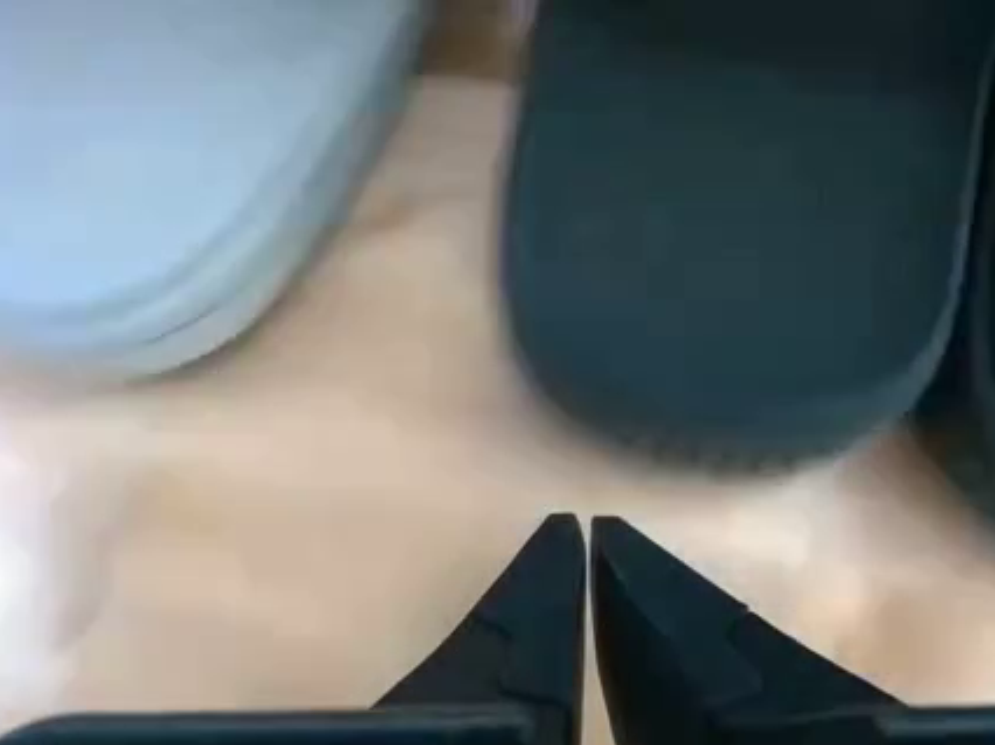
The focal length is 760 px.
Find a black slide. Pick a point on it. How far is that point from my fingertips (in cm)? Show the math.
Where the fingertips would meet: pixel (604, 549), depth: about 10.9 cm
Black slide: pixel (746, 162), depth: about 13.3 cm
Forward = object depth - fingertip depth = 13.3 - 10.9 = 2.4 cm
Right of the fingertips: about 2.7 cm
Down from the fingertips: about -6.4 cm
Straight-line distance = sqrt(forward^2 + right^2 + down^2) = sqrt(2.4^2 + 2.7^2 + (-6.4)^2) = 7.3 cm
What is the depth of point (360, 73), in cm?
13.6
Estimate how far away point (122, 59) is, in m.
0.132
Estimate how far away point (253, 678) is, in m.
0.129
